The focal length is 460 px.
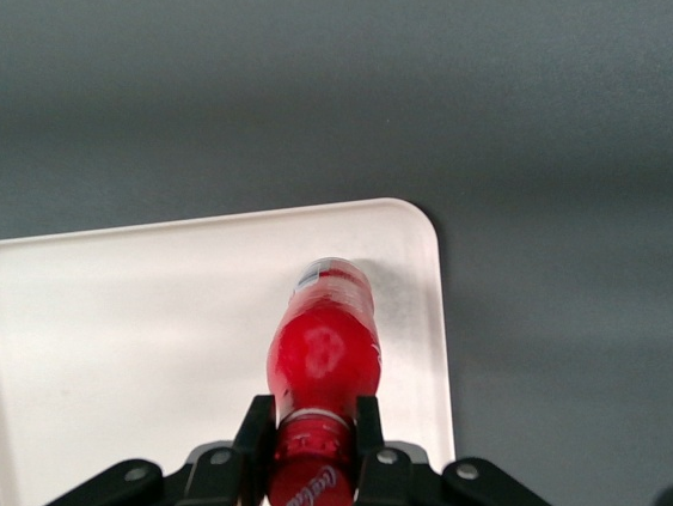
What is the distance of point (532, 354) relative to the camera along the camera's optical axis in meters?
0.322

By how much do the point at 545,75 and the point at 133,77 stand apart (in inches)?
11.49

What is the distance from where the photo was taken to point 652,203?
0.995ft

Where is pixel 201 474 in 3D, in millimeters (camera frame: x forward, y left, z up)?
(101, 30, -49)

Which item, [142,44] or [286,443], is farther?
[142,44]

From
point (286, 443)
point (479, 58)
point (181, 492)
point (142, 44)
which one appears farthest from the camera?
point (142, 44)

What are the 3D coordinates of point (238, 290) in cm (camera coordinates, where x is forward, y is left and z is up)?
(34.6, 7.4, -2.8)

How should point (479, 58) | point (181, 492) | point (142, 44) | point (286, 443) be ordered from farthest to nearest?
1. point (142, 44)
2. point (479, 58)
3. point (286, 443)
4. point (181, 492)

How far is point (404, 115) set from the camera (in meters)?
0.319

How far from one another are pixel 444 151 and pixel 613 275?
14.3cm

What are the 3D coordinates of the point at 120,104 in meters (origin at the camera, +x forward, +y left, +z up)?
(0.346, 0.162, 0.111)

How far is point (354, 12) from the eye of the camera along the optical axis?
31.8 centimetres

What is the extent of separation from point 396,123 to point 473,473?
0.261 metres

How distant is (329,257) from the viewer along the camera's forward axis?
1.096ft

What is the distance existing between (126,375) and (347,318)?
10.14 inches

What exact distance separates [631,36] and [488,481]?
318mm

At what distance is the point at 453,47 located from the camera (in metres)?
0.312

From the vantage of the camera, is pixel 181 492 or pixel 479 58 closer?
pixel 181 492

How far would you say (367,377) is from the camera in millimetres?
174

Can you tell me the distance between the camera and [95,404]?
0.370 meters

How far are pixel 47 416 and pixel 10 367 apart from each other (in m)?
0.051

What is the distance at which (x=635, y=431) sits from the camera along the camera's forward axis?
0.317 meters
